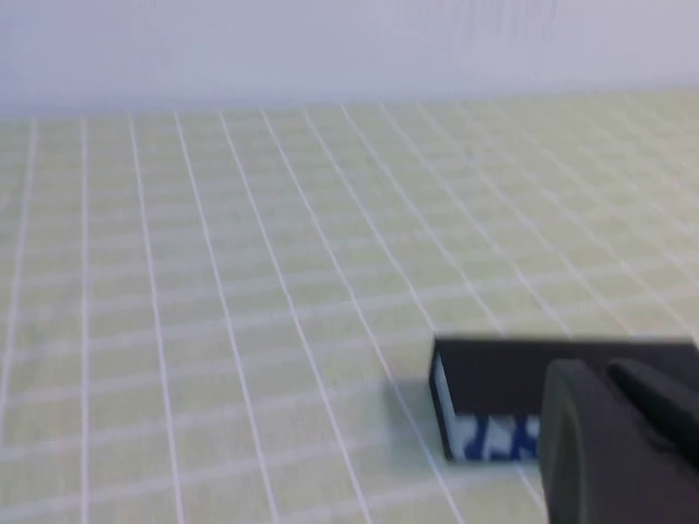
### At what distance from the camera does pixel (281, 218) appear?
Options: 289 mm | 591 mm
591 mm

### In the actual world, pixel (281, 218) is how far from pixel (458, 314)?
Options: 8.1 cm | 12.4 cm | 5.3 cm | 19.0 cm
19.0 cm

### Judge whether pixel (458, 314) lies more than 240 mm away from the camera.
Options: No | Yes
Yes

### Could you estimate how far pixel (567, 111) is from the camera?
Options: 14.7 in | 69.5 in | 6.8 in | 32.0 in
32.0 in

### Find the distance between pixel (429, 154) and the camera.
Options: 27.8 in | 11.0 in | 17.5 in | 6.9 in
27.8 in

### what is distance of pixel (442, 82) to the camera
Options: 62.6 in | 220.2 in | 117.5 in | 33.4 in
33.4 in

